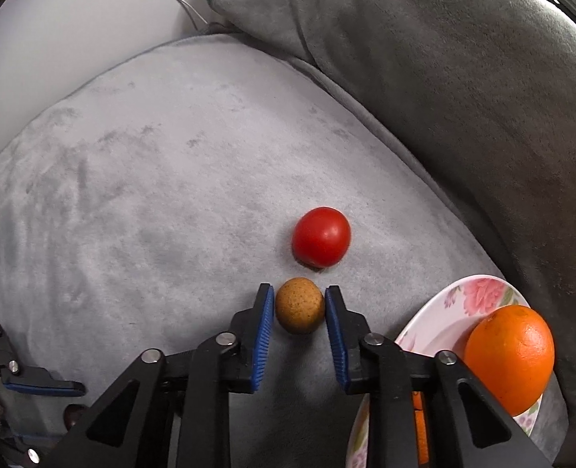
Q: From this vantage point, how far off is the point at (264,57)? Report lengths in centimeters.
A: Its depth is about 23.7 cm.
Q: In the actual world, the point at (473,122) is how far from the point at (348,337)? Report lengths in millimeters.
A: About 164 mm apart.
